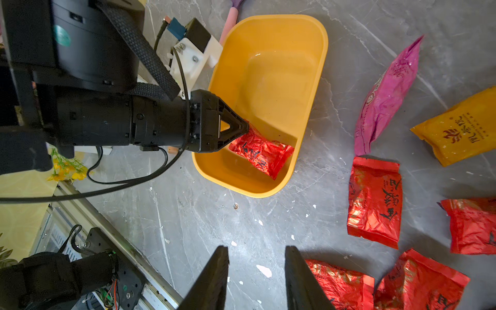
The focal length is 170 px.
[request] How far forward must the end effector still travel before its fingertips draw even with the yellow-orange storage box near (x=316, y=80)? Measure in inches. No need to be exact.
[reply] Around 7 in.
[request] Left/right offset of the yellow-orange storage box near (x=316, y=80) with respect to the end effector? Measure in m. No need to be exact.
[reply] Right by 0.08 m.
